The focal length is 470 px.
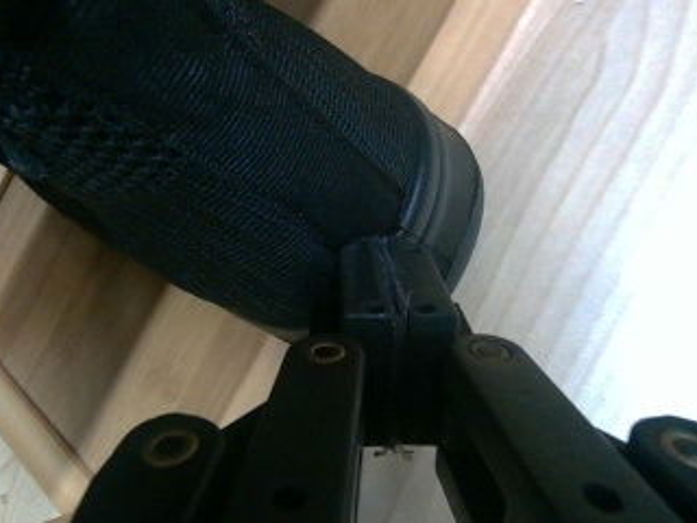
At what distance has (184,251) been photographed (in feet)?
0.367

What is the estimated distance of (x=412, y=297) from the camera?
0.086 m

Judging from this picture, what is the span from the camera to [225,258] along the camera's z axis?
10.9 centimetres

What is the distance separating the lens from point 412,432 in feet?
0.285

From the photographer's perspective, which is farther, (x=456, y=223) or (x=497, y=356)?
(x=456, y=223)

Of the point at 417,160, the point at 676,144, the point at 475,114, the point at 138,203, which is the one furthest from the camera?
the point at 475,114

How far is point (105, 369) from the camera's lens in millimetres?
201

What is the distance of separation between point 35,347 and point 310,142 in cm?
20.2

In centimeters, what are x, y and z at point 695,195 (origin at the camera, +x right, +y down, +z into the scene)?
(9.8, -1.9, 13.5)

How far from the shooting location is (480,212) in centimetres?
15.3

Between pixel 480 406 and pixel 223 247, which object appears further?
pixel 223 247

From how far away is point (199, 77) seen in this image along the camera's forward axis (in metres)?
0.091

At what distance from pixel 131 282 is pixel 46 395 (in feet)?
0.225

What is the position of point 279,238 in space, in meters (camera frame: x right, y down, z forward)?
(-0.014, -0.005, 0.094)

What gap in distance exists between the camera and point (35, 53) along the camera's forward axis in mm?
67
